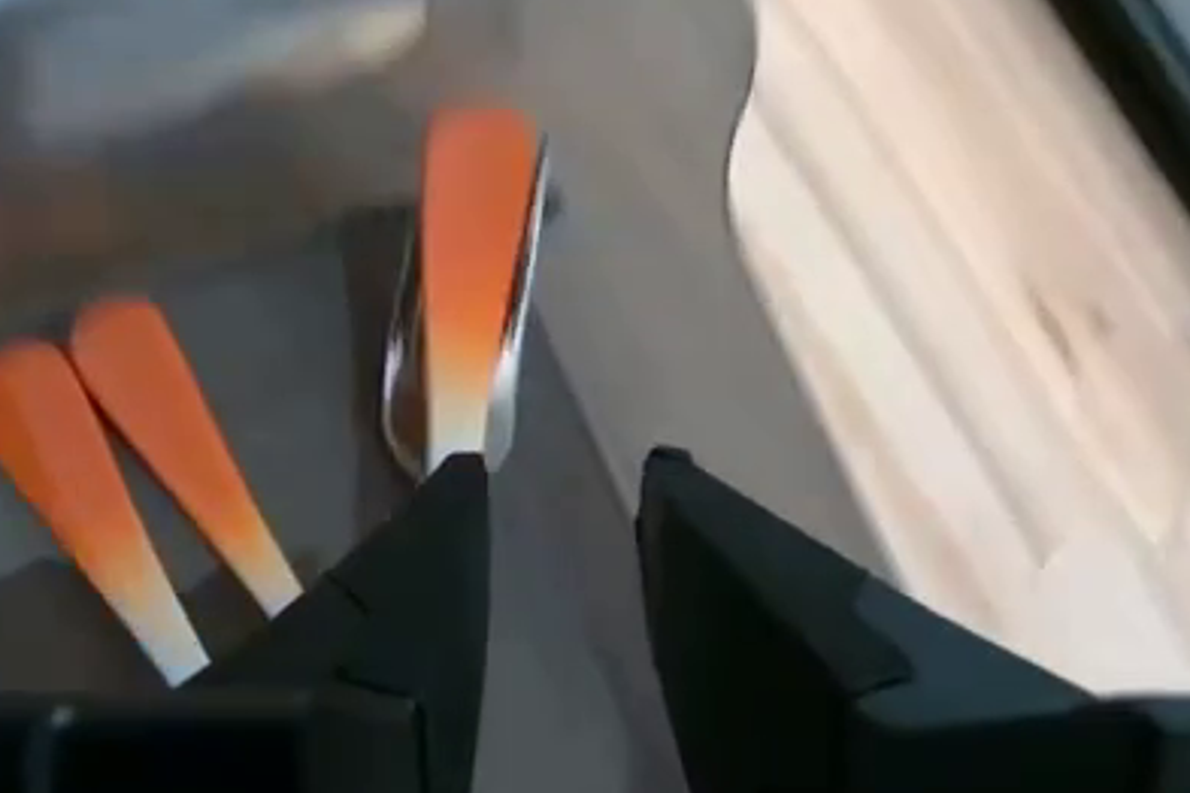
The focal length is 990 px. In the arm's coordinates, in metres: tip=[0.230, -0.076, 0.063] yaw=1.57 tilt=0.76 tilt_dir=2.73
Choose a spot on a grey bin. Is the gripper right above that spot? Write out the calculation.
Grey bin: at (713, 28)
Spot straight below the gripper: (379, 548)
Gap right in the picture ≈ 0.083 m
Gap up in the picture ≈ 0.134 m
Picture right, in the arm's axes = (cos(yaw), sin(yaw)) = (cos(1.57), sin(1.57)) = (0.001, 1.000)
Picture up, in the arm's axes = (-sin(yaw), cos(yaw)) = (-1.000, 0.001)
Move = gap right × picture right + gap up × picture up = 0.083 × (0.001, 1.000) + 0.134 × (-1.000, 0.001) = (-0.134, 0.083) m
Target = tip + move = (0.230, -0.076) + (-0.134, 0.083) = (0.096, 0.007) m
Length of the move = √((-0.134)² + 0.083²) = 0.158 m
Lined up (within 0.02 m)? 0.158 ≥ 0.02, so no
